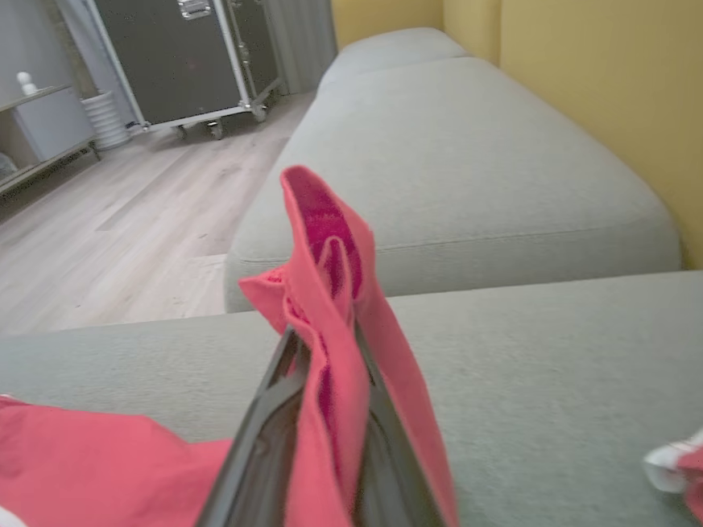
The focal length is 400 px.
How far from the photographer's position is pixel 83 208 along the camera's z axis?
1849mm

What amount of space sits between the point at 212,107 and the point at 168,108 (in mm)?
281

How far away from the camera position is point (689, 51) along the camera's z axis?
0.47 meters

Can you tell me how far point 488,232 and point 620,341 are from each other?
0.22m

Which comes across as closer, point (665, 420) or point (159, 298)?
point (665, 420)

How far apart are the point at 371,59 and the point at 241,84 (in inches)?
40.62

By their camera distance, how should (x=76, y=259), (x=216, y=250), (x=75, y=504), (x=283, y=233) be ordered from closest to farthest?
(x=75, y=504), (x=283, y=233), (x=216, y=250), (x=76, y=259)

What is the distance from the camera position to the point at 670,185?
1.646ft

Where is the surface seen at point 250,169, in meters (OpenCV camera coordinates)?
(-0.475, -0.443, 1.871)

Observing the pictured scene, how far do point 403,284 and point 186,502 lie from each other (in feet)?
1.12

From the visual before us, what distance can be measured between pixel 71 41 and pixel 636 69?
10.857 feet

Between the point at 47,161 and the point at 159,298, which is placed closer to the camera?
the point at 159,298

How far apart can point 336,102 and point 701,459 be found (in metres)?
1.02

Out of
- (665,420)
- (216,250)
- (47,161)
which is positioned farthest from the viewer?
(47,161)

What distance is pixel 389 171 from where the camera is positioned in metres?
0.58

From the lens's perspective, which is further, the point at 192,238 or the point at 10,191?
the point at 10,191

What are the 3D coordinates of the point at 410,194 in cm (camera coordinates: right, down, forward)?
(7.4, -8.7, 51.9)

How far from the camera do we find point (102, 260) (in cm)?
133.4

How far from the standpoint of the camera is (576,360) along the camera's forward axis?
0.24 metres

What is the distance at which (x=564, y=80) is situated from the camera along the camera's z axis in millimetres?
805

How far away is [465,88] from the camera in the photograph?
0.92 metres

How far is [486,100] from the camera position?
32.27 inches

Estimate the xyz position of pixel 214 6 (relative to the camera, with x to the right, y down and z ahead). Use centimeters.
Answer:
(-71.7, -134.9, 209.8)
